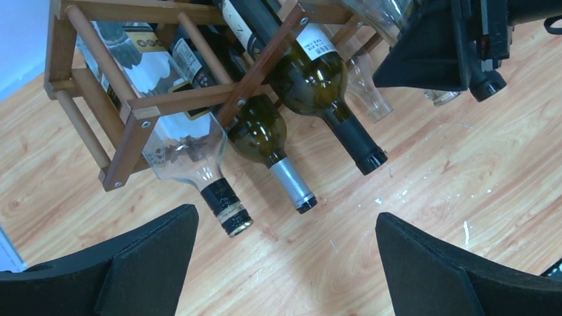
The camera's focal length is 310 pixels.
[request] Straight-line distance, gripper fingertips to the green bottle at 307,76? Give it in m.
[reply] roughly 0.186m
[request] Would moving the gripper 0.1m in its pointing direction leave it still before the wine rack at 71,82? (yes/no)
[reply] Yes
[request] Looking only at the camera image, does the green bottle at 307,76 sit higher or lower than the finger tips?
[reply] In the camera image, the green bottle at 307,76 appears higher than the finger tips.
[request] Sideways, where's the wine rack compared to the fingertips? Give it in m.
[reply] 0.227m left or so.
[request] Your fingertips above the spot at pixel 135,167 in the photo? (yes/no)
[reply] No.
